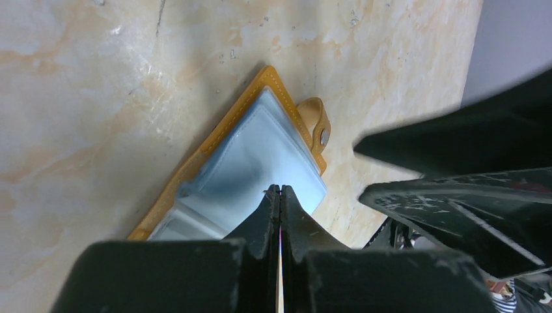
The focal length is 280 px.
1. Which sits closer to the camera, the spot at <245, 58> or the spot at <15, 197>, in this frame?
the spot at <15, 197>
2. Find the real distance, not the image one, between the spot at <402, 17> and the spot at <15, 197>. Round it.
approx. 30 cm
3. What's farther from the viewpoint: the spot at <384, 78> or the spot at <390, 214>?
the spot at <384, 78>
